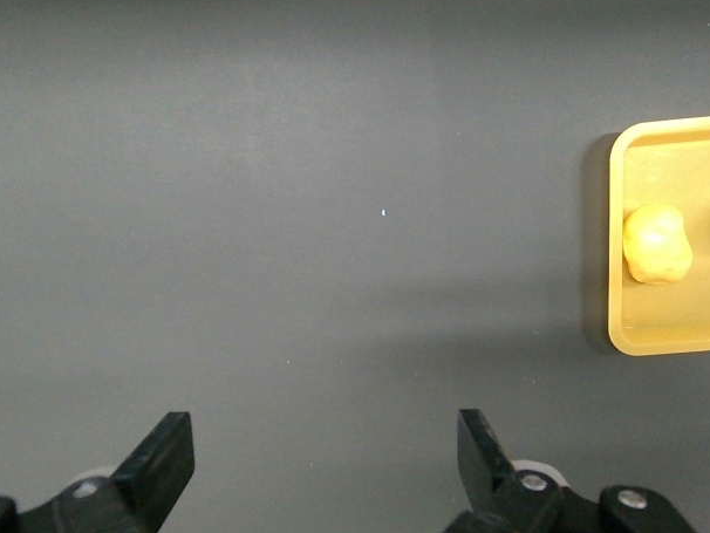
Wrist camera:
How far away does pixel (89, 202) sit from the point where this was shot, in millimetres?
around 544 millimetres
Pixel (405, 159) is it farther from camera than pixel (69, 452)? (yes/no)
no
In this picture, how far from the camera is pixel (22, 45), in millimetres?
around 512 millimetres
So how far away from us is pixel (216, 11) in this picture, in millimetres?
around 500 millimetres
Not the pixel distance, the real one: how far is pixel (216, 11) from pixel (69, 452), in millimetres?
around 594 millimetres
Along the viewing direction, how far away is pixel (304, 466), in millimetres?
around 602 millimetres
